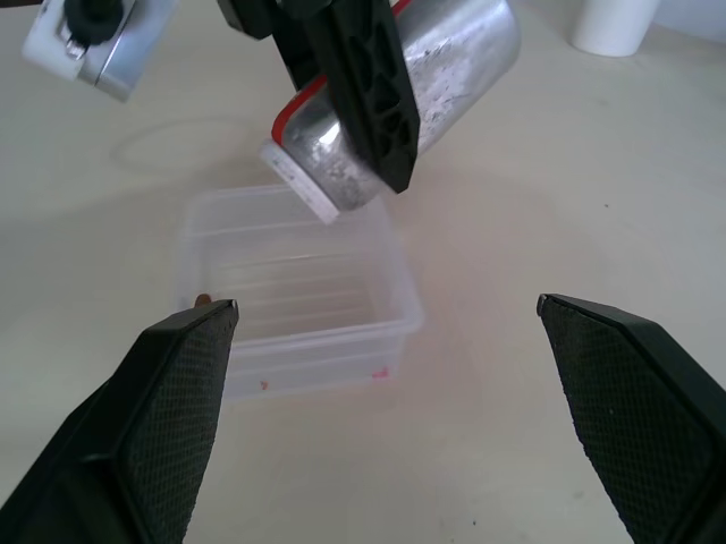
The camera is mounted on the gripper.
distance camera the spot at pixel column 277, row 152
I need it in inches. Maybe 6.3 inches.
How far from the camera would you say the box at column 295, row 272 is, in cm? I'd say 24.4 centimeters.
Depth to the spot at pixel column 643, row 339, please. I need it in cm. Looks like 7.1 centimeters.
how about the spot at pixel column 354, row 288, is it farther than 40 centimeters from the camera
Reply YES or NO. NO
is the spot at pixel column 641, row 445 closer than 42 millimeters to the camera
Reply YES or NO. NO
